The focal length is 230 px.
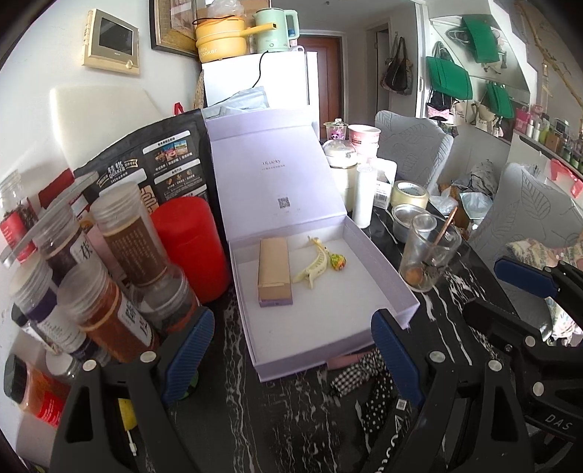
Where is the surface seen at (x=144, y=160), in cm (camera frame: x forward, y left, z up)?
(28.9, 23.0, 12.3)

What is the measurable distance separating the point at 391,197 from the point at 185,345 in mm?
566

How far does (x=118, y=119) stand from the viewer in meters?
0.33

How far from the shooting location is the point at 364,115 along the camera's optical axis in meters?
2.83

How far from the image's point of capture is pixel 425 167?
60.3 cm

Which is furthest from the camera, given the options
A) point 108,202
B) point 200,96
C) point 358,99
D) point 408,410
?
point 358,99

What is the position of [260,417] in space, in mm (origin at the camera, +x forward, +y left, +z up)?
(203, 36, -212)

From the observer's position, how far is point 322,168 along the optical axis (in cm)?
43.2

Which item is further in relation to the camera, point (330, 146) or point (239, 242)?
point (330, 146)

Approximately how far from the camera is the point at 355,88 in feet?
9.14

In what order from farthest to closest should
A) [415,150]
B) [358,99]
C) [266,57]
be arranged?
[358,99]
[266,57]
[415,150]

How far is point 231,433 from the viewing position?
184 millimetres

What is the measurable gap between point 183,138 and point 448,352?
1.739 feet

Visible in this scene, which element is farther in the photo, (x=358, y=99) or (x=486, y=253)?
(x=358, y=99)

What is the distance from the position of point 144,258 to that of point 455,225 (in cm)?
204.4

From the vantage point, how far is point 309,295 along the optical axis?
344 mm

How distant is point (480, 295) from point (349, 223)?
0.29 metres

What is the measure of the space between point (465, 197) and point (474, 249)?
4.310 feet

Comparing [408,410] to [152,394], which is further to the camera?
[408,410]

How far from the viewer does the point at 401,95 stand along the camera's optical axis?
5.690 ft

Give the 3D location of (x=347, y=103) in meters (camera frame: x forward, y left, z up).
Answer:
(3.128, -0.895, 2.135)

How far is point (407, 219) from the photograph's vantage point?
46.1 centimetres

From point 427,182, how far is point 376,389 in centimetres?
61.0
